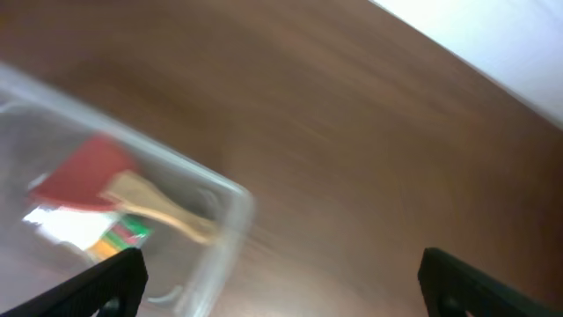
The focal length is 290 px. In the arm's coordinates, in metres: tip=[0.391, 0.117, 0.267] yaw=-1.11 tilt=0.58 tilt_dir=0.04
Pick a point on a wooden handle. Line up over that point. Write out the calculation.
Wooden handle: pixel (129, 189)
Spot straight below the gripper: (222, 205)
Gap right in the picture ≈ -0.102 m
Gap up in the picture ≈ 0.019 m
Picture right, in the arm's axes = (cos(yaw), sin(yaw)) = (cos(-1.11), sin(-1.11)) = (0.445, -0.896)
Picture up, in the arm's axes = (-sin(yaw), cos(yaw)) = (0.896, 0.445)
Move = gap right × picture right + gap up × picture up = -0.102 × (0.445, -0.896) + 0.019 × (0.896, 0.445) = (-0.028, 0.100) m
Goal = tip + move = (0.391, 0.117) + (-0.028, 0.100) = (0.363, 0.217) m
Distance to move = √((-0.028)² + 0.100²) = 0.104 m
Lined up already (within 0.02 m)? 0.104 ≥ 0.02, so no
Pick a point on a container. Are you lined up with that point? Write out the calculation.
Container: pixel (49, 122)
Spot straight below the gripper: (222, 205)
Gap right in the picture ≈ -0.199 m
Gap up in the picture ≈ 0.094 m
Picture right, in the arm's axes = (cos(yaw), sin(yaw)) = (cos(-1.11), sin(-1.11)) = (0.445, -0.896)
Picture up, in the arm's axes = (-sin(yaw), cos(yaw)) = (0.896, 0.445)
Move = gap right × picture right + gap up × picture up = -0.199 × (0.445, -0.896) + 0.094 × (0.896, 0.445) = (-0.004, 0.220) m
Goal = tip + move = (0.391, 0.117) + (-0.004, 0.220) = (0.387, 0.337) m
Distance to move = √((-0.004)² + 0.220²) = 0.220 m
Lined up (within 0.02 m)? 0.220 ≥ 0.02, so no
